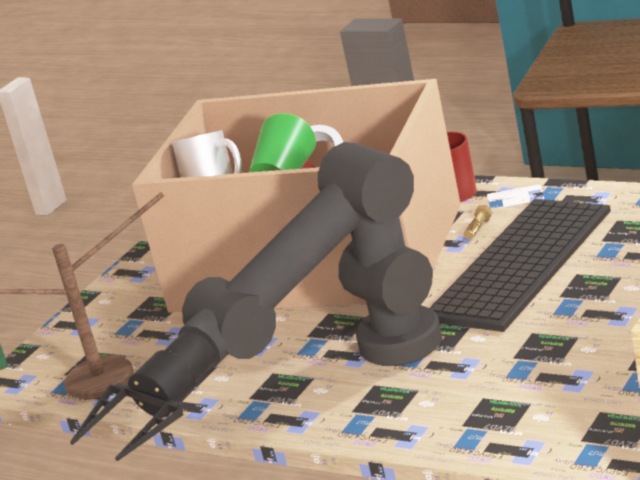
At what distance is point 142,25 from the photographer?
6.166 m

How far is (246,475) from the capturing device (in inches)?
138.67

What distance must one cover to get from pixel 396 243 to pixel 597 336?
0.980 ft

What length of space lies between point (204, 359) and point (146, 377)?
93mm

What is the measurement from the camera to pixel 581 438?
7.147 feet

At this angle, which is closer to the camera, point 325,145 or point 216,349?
point 216,349

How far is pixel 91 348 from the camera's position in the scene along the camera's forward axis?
8.280ft

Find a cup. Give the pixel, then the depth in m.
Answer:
(283,144), 2.623 m

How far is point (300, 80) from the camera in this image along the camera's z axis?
5.382m

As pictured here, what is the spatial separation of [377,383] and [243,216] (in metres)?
0.352

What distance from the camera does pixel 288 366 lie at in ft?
8.146

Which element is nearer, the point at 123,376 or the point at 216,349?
the point at 216,349

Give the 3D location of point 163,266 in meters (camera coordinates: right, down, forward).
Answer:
(-0.236, 0.040, 2.664)

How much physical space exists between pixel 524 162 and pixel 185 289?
2.001 meters

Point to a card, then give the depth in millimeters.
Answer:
(515,196), 2806 millimeters

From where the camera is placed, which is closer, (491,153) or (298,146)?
(298,146)

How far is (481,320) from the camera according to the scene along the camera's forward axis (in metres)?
2.456

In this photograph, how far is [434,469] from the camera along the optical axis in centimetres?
218.6

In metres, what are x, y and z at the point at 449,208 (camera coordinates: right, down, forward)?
(0.202, -0.049, 2.757)
